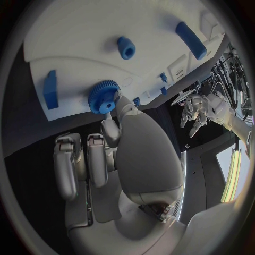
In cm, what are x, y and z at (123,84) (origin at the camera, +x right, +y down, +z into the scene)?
(-0.4, -6.6, 13.1)

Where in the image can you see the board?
(80, 47)

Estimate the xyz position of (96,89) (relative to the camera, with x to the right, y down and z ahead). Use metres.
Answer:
(-0.042, -0.044, 0.094)

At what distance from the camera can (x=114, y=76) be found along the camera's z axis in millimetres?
99

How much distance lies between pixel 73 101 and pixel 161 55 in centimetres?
16.1

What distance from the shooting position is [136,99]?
21.9cm

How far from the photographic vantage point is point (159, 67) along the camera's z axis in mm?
121

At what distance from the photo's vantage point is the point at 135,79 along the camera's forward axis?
132 millimetres

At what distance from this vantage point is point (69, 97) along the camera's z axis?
0.09 m

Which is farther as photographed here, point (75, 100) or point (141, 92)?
point (141, 92)

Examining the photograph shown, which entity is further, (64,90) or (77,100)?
(77,100)

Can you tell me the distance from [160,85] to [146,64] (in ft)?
0.45

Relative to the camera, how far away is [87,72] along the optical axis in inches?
2.75

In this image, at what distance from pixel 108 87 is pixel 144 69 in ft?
0.23

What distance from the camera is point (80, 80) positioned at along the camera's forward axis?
0.07m

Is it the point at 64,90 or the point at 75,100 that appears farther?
the point at 75,100

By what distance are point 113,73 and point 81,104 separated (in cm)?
7.3

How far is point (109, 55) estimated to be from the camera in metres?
0.06
